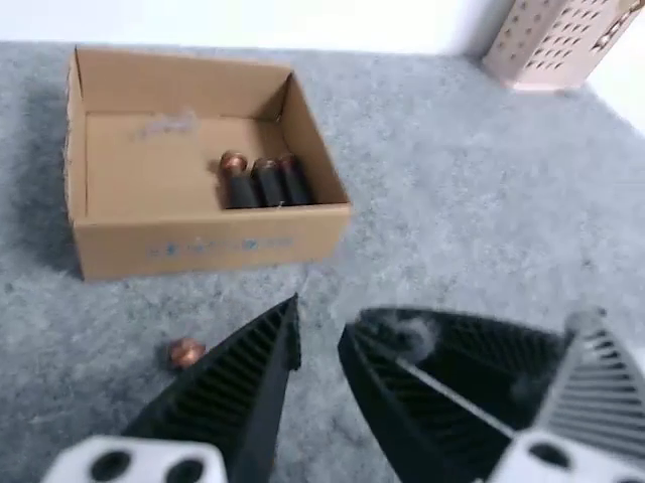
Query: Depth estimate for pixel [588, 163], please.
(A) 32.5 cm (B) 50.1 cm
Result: B
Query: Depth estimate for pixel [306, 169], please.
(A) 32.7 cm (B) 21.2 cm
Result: A
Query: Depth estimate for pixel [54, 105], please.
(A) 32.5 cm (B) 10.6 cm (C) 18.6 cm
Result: A
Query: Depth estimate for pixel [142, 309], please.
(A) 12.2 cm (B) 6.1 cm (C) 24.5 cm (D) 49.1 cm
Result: C
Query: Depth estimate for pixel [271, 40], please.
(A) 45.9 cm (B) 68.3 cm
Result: A
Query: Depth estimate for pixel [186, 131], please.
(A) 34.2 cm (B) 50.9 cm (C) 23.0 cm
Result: A
